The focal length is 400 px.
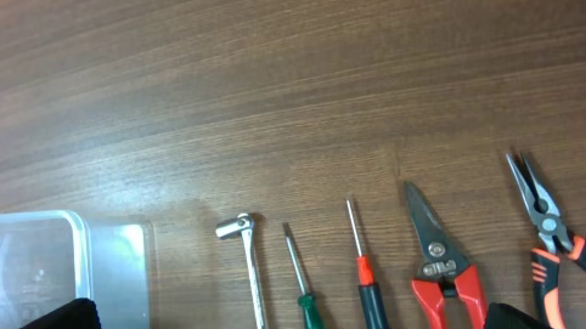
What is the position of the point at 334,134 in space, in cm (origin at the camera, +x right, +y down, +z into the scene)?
(3.7, -2.7, 35.3)

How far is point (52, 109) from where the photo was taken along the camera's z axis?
0.445 m

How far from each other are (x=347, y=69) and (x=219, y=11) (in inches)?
5.78

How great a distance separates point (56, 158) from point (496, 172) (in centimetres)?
44.2

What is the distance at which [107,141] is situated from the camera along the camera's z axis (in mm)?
419

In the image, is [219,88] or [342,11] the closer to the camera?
[342,11]

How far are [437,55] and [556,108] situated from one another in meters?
0.101

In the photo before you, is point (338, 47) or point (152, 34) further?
point (152, 34)

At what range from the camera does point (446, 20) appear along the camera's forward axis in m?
0.338

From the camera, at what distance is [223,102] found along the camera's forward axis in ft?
1.269

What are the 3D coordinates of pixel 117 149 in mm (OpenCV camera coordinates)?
(-185, -15, 414)

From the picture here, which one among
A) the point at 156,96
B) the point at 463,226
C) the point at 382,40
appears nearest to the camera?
the point at 463,226

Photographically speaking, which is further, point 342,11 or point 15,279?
point 15,279

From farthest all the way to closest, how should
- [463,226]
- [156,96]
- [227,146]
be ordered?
[156,96] > [227,146] > [463,226]

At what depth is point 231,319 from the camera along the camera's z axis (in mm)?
358

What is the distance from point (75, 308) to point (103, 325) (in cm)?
36.6

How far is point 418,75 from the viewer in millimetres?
339

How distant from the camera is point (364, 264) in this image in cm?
32.1

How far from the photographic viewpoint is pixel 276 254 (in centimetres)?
35.4

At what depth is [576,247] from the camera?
278mm

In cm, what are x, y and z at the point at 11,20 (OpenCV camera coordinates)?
(-34.1, -17.5, 47.8)

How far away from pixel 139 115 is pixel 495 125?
33.7 centimetres

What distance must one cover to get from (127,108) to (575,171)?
413 mm
